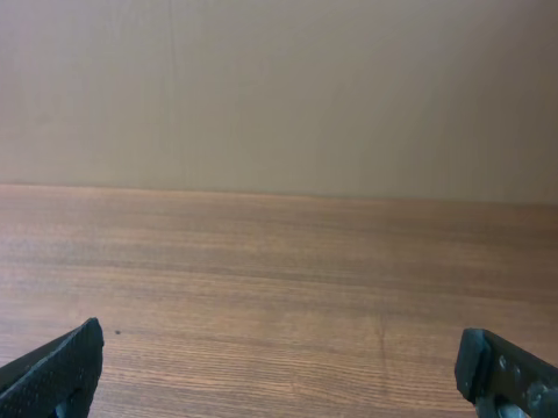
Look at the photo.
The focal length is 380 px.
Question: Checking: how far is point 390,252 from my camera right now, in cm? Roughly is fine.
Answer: That's 47 centimetres.

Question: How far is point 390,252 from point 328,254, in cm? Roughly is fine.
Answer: Around 8 centimetres, point to point.

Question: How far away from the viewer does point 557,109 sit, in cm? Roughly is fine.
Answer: Estimated at 54 centimetres.

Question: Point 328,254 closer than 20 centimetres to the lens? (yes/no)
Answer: no

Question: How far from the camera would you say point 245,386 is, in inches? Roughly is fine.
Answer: Its depth is about 12 inches.

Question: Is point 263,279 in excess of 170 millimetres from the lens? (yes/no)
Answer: yes

